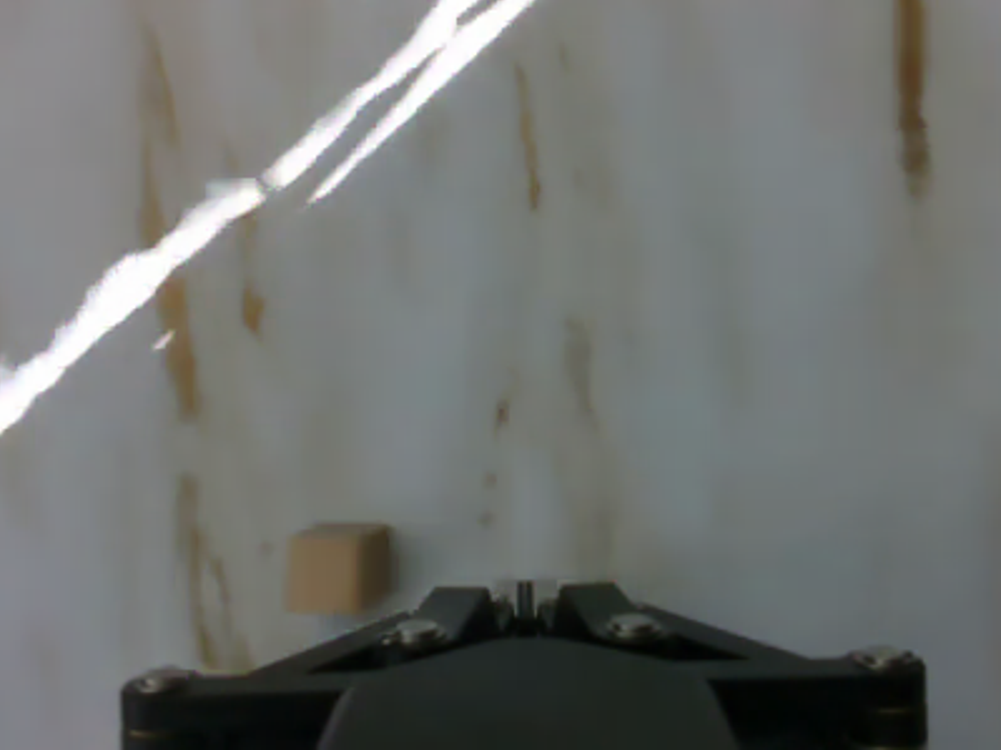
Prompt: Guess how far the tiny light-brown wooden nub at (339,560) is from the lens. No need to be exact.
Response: 28cm.

